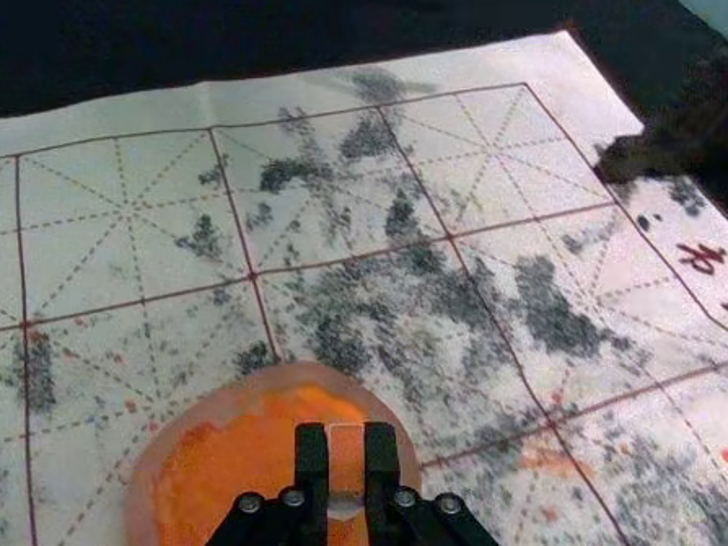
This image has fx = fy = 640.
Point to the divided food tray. Not in the image.
From where this photo was taken, how far away is the point at <417, 96> (centimeters)? Just the number. 37.5
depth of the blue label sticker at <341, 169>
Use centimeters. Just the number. No blue label sticker in view.
Estimate the distance from the camera to the point at <715, 320>. Use centimeters. Just the number. 30.6
what depth is the round dish at <142, 514> at
Use centimeters. Just the number. 20.9
